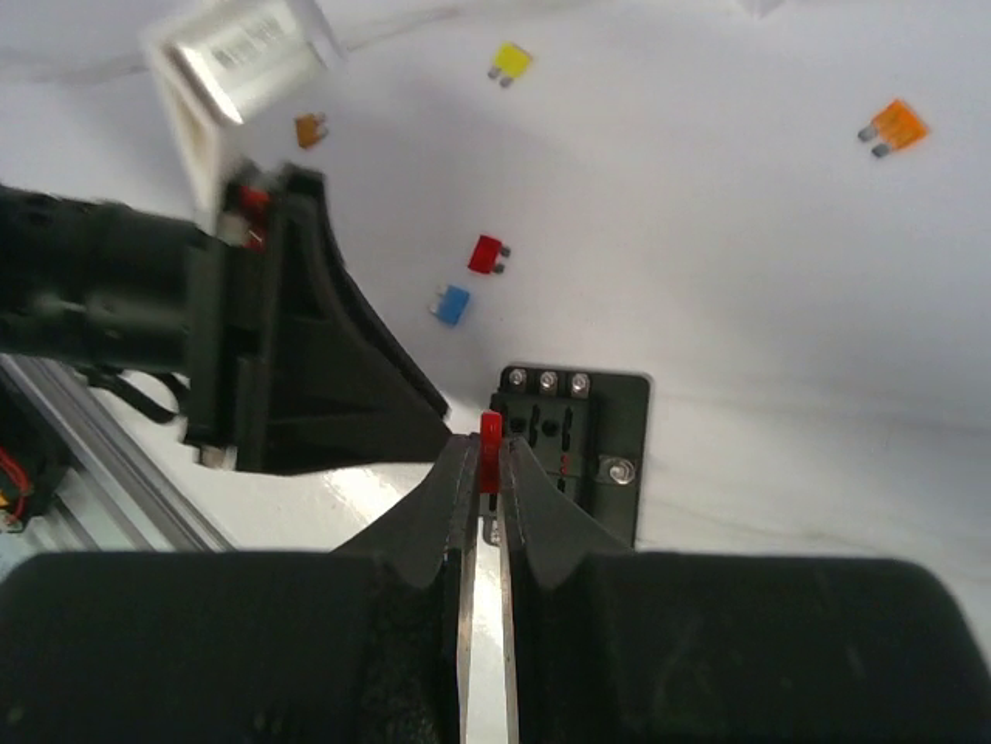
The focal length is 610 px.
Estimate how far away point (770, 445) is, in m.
0.252
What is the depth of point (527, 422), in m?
0.272
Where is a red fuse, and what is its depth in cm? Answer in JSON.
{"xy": [490, 248], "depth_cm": 30.8}
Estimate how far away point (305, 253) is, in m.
0.198
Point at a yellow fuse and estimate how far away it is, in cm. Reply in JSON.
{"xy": [511, 62], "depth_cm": 31.9}
